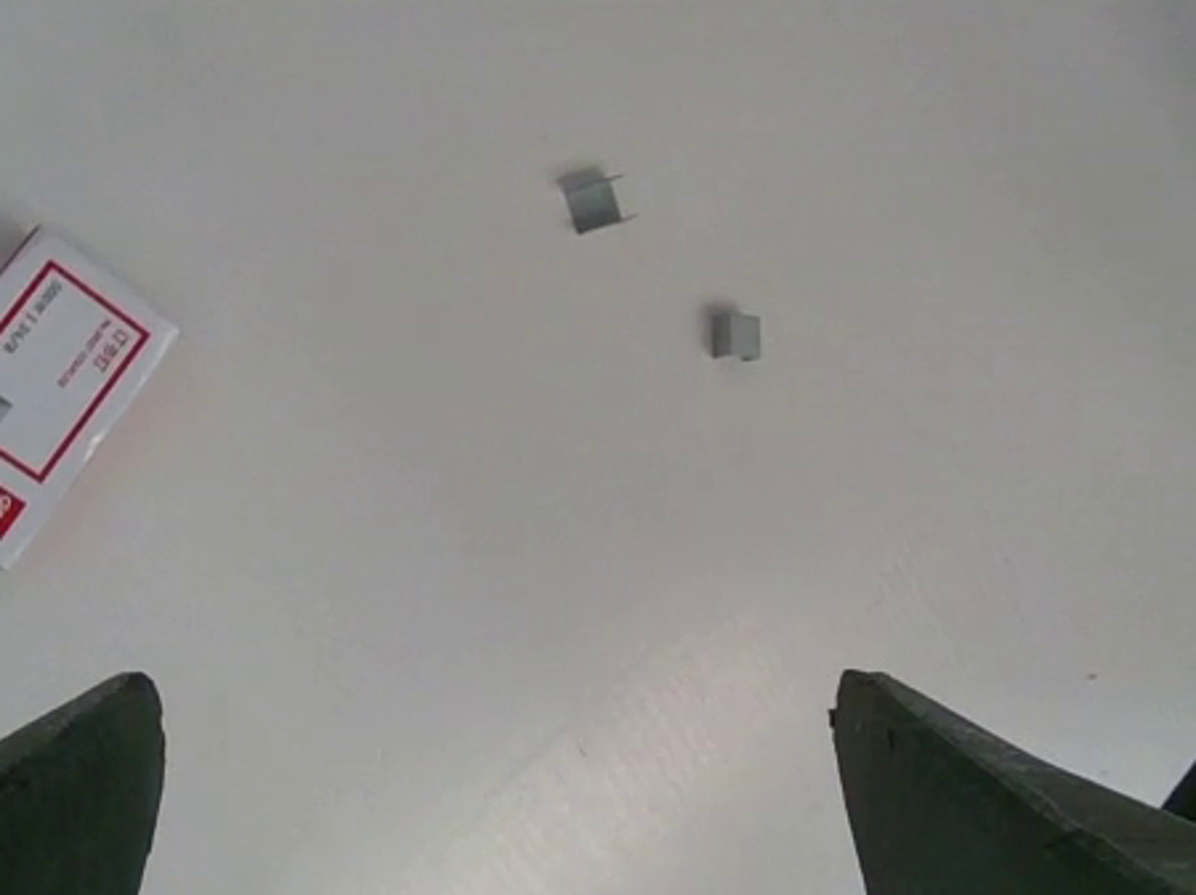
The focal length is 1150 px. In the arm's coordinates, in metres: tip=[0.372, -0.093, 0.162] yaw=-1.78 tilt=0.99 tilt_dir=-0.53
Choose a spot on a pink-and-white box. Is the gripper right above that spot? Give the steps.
Pink-and-white box: pixel (1, 423)
Spot straight below the gripper: (237, 655)
Gap right in the image ≈ -0.055 m
Gap up in the image ≈ 0.052 m
Image right, in the arm's axes = (cos(yaw), sin(yaw)) = (cos(-1.78), sin(-1.78)) = (-0.208, -0.978)
Image up, in the arm's axes = (-sin(yaw), cos(yaw)) = (0.978, -0.208)
Move = gap right × image right + gap up × image up = -0.055 × (-0.208, -0.978) + 0.052 × (0.978, -0.208) = (0.062, 0.043) m
Target = tip + move = (0.372, -0.093) + (0.062, 0.043) = (0.434, -0.050) m
Distance to move = √(0.062² + 0.043²) = 0.075 m
Lined up (within 0.02 m)? 0.075 ≥ 0.02, so no
